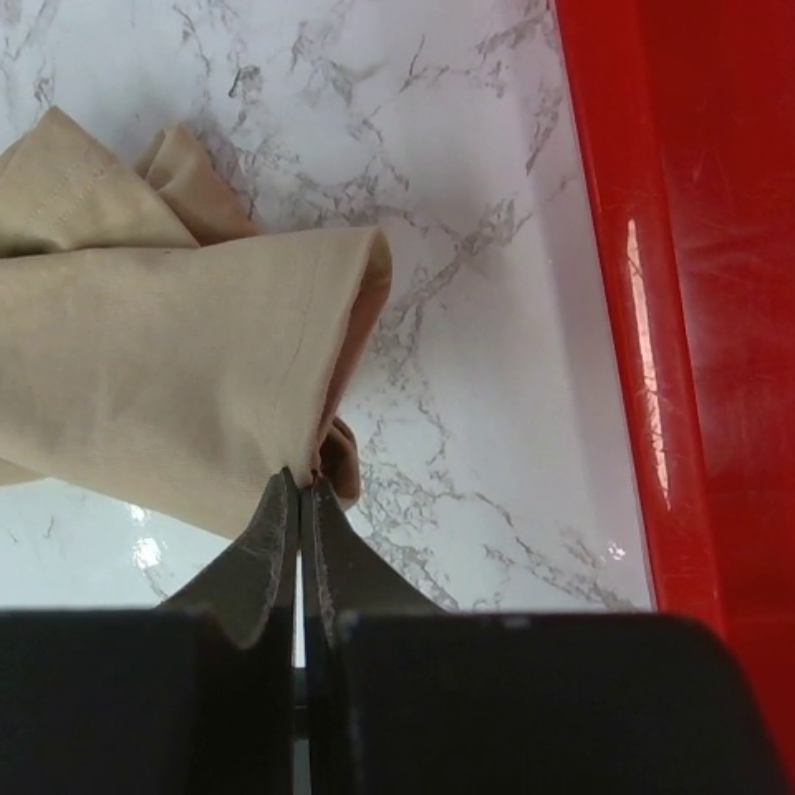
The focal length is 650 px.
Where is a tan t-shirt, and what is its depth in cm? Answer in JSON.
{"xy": [116, 366], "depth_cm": 21.2}
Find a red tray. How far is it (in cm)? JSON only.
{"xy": [711, 249], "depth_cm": 18.8}
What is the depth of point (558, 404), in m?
0.217
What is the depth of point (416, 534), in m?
0.245
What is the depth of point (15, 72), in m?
0.239
